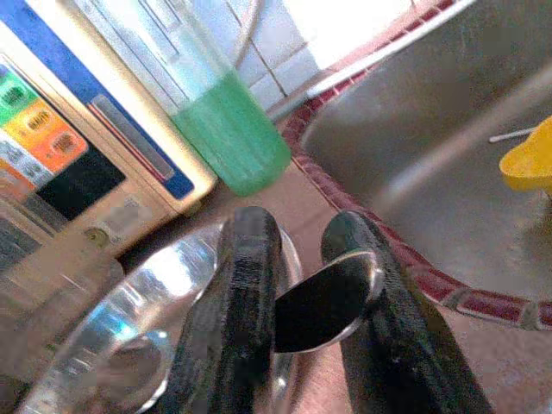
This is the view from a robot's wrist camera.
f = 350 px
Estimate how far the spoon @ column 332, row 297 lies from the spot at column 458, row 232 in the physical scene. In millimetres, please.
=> ~291 mm
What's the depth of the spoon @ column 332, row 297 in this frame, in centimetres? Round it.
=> ~7 cm
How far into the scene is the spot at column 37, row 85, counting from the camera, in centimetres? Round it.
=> ~21 cm
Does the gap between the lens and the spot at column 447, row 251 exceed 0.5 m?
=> No
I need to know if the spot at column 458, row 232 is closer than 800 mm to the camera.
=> Yes
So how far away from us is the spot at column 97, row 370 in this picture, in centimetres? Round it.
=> ~19 cm
